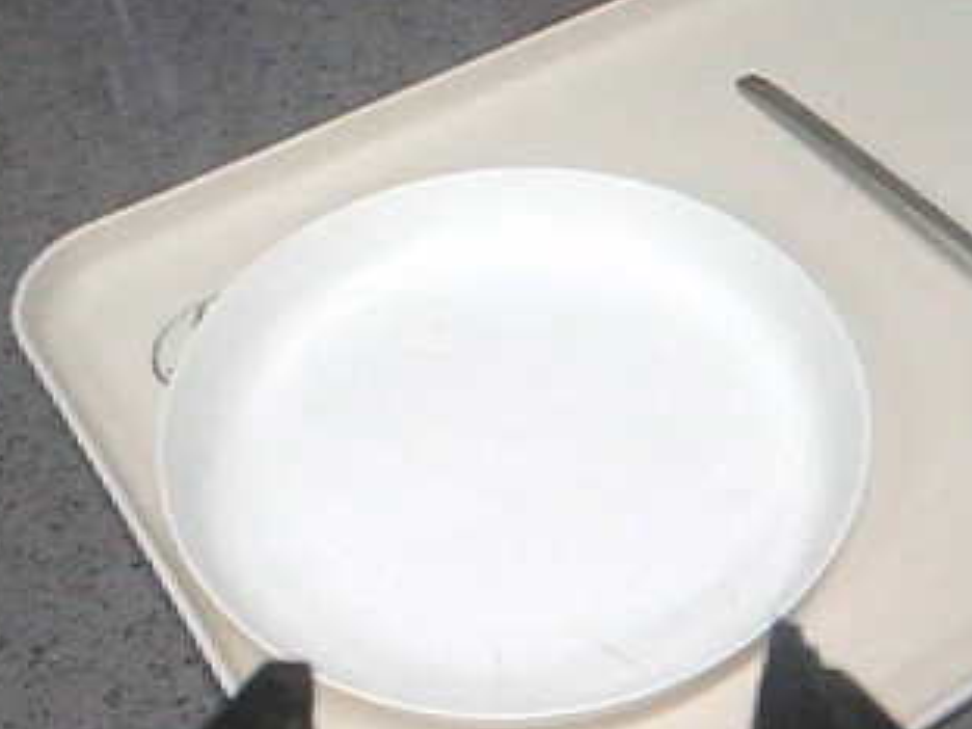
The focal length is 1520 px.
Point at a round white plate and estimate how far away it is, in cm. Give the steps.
Pixel: (521, 428)
Edges: (163, 445), (867, 445)
Size in pixels = 867 - 163 = 704 px
Real size: about 18.1 cm
Distance = focal length * real size / size in pixels = 1520 * 18.1 / 704 = 39.1 cm
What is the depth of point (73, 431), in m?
0.423
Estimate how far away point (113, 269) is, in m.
0.460
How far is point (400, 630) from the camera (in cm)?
37.1
